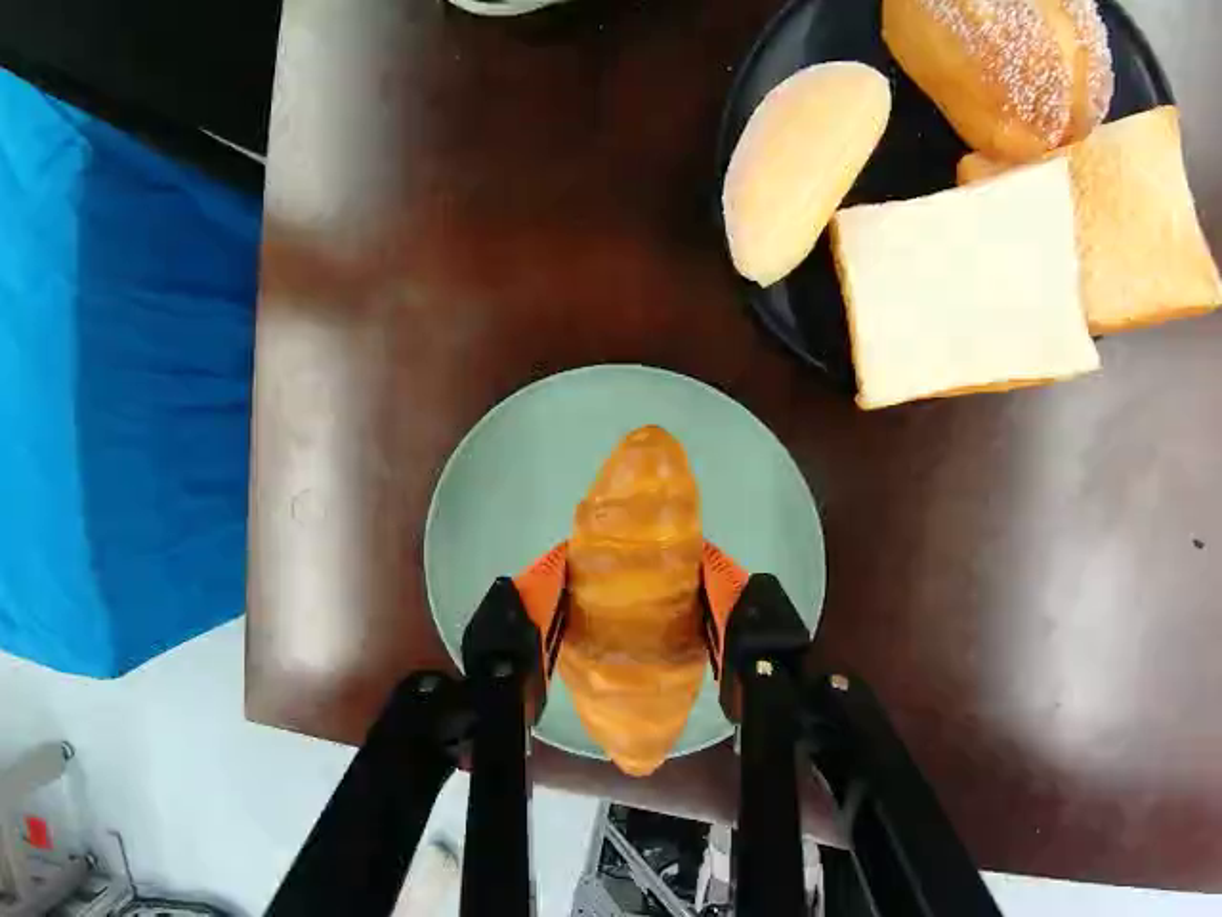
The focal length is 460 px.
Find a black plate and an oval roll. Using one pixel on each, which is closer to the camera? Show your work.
Black plate: at (799, 323), depth ≈ 27.6 cm
Oval roll: at (806, 169), depth ≈ 22.2 cm
Depths: 22.2 < 27.6
Answer: oval roll
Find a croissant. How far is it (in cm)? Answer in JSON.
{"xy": [640, 509], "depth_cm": 16.3}
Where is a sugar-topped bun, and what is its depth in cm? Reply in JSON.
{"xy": [984, 75], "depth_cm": 20.8}
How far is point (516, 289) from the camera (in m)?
0.301
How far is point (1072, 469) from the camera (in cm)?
27.4
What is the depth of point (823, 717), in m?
0.115
